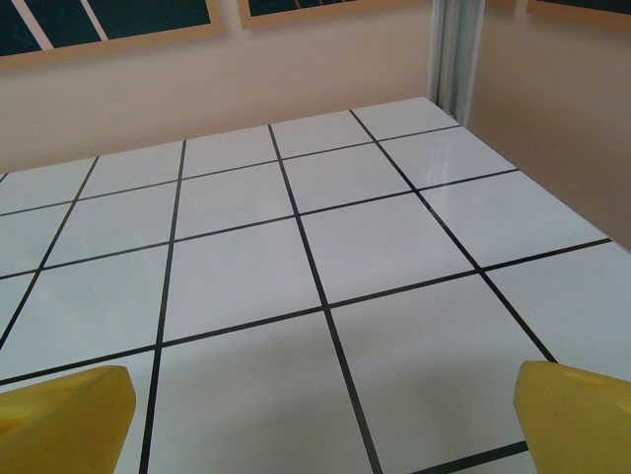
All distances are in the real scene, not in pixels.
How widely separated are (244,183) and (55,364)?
8.03 inches

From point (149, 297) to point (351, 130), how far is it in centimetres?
27.5

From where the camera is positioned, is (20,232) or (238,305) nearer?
(238,305)

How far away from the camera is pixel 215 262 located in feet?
0.909

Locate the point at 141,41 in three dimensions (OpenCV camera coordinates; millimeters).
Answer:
(-181, -207, 401)

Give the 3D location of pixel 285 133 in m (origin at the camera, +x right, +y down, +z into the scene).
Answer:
(-0.033, -0.120, 0.438)

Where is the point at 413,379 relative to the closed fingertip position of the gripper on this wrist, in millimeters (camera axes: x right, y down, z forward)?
(47, 34, 99)

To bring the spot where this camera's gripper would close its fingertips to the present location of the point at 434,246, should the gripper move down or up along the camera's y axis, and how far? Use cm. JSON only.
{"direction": "up", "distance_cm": 3.1}

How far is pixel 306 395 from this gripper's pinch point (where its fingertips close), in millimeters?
107

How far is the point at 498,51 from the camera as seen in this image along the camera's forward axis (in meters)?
0.409

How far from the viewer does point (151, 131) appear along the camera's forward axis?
17.96 inches

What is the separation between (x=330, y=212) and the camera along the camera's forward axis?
0.309 meters

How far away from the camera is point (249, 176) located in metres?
0.369

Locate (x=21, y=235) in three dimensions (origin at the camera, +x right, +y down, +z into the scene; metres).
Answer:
(-0.252, -0.005, 0.331)

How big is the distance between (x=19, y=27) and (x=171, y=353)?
0.370 metres

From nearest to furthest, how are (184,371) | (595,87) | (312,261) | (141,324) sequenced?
(184,371), (141,324), (312,261), (595,87)

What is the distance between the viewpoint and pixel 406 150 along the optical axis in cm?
37.7

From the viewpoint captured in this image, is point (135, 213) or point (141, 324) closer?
point (141, 324)

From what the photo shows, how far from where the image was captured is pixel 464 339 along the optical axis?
0.677 feet

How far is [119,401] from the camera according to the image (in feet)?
0.289

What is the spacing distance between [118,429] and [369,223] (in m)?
0.230

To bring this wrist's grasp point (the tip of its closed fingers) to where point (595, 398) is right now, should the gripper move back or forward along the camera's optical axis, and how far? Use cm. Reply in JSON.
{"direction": "back", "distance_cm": 2.3}

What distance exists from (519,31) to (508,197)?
0.192 m

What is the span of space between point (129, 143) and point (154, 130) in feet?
0.111

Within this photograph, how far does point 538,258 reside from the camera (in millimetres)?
247

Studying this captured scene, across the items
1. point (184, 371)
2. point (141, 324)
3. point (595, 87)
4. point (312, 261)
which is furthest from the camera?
point (595, 87)

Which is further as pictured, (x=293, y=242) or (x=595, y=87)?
(x=595, y=87)
